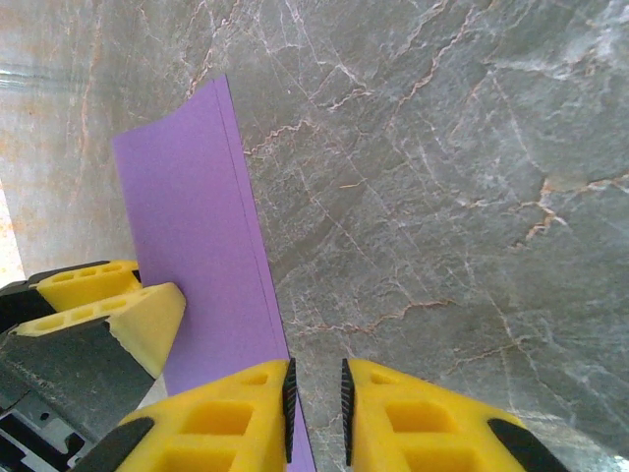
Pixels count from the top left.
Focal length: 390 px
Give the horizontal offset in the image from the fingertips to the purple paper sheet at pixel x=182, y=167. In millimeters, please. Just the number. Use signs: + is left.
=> 65
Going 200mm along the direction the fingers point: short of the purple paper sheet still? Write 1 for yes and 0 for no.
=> 0
